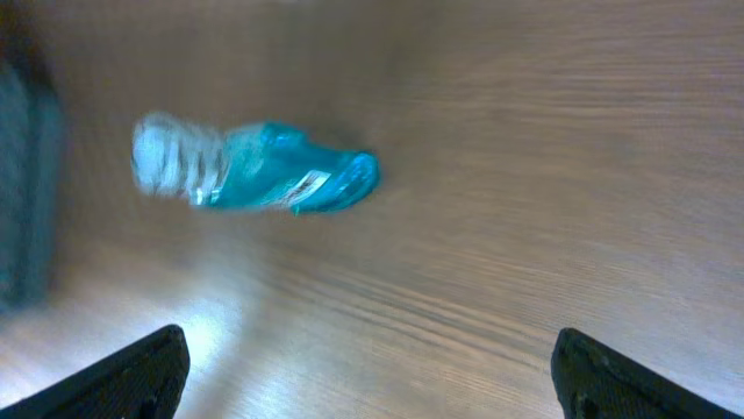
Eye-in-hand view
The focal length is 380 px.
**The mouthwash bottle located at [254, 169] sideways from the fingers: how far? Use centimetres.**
left by 6.3

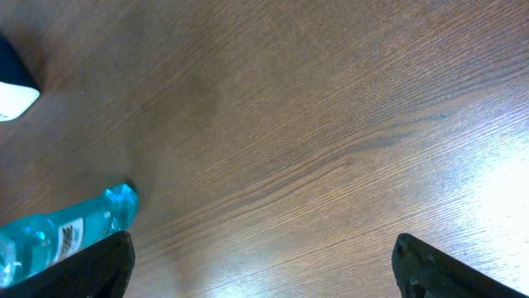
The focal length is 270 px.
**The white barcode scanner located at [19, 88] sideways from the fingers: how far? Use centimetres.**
left by 31.4

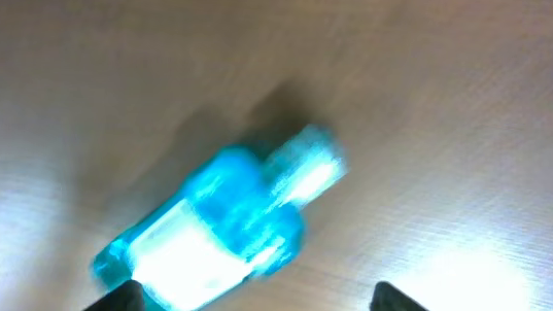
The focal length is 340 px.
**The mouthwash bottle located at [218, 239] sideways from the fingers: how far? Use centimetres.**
left by 1.9

